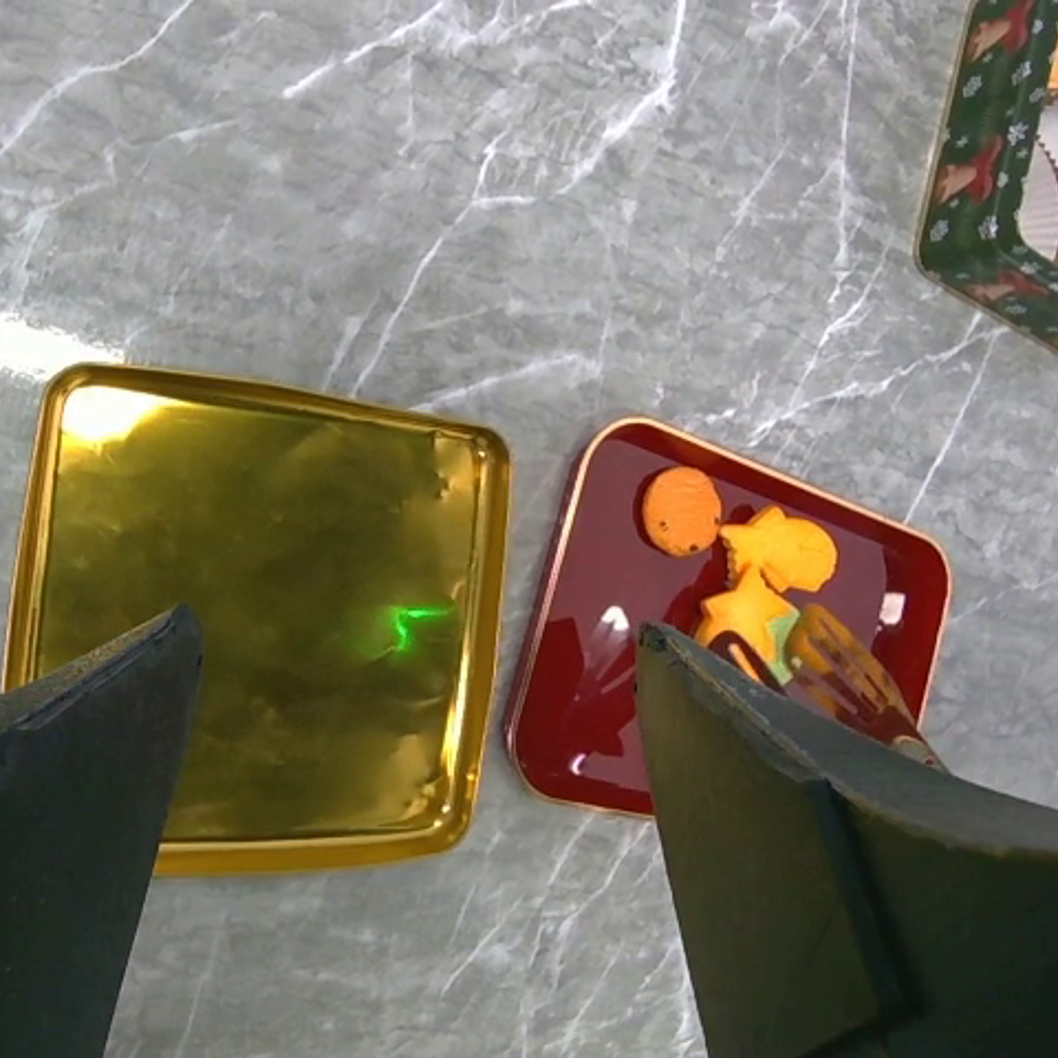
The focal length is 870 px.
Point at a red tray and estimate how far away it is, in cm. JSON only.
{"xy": [571, 721], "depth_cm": 38.0}
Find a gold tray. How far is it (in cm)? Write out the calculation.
Position in the image: (327, 530)
Opposite edges: (223, 871), (284, 388)
Span in the image = sqrt((284 - 223)**2 + (871 - 388)**2) = 487 px
True span ~ 18.0 cm
Depth = focal length * true span / span in the image = 870 * 18.0 / 487 = 32.2 cm
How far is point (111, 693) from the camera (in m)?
0.11
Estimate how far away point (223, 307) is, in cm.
31.5
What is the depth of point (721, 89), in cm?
40.1
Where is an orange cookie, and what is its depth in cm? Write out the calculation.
Position in the image: (679, 505)
Opposite edges: (661, 473), (699, 550)
Span in the image = sqrt((699 - 661)**2 + (550 - 473)**2) = 86 px
True span ~ 4.0 cm
Depth = focal length * true span / span in the image = 870 * 4.0 / 86 = 40.5 cm
